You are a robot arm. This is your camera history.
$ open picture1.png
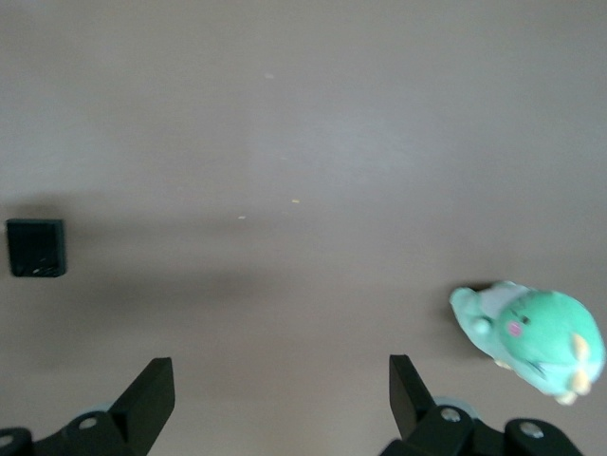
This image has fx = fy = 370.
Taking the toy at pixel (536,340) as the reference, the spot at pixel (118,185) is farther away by 12.2 cm.
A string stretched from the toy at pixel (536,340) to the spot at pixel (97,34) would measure 66.9 cm.
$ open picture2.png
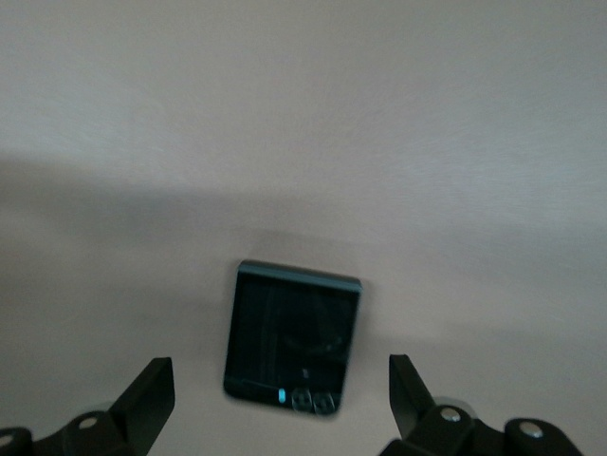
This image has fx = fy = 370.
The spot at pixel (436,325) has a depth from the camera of 21.2 cm.
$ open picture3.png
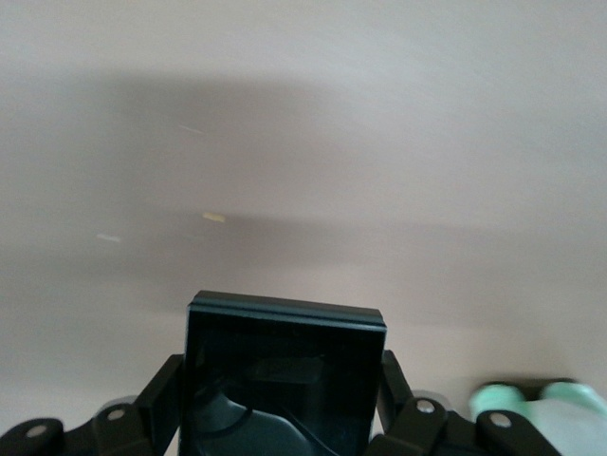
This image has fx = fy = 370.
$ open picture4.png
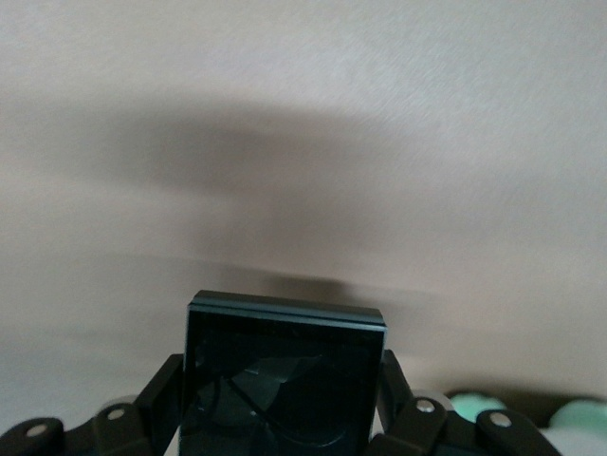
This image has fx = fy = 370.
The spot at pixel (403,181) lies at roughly 15.4 cm from the camera.
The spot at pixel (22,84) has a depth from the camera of 14.3 cm.
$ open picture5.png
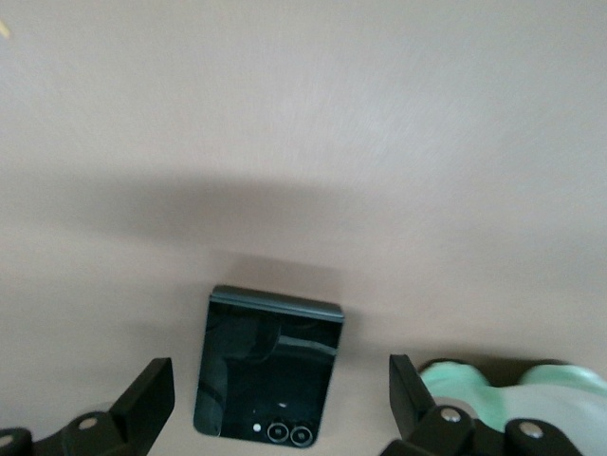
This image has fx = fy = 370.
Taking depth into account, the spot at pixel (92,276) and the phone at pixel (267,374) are 10.7 cm apart.
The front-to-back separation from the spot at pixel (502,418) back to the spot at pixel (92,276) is 3.8 cm.
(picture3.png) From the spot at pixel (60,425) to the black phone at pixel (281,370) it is 7.0 cm.
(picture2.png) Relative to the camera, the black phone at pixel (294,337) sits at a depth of 20.5 cm.
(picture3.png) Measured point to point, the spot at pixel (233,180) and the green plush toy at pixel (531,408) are 30.4 cm apart.
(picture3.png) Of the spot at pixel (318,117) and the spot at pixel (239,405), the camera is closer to the spot at pixel (239,405).
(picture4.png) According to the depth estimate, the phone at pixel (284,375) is 13.0 cm from the camera.
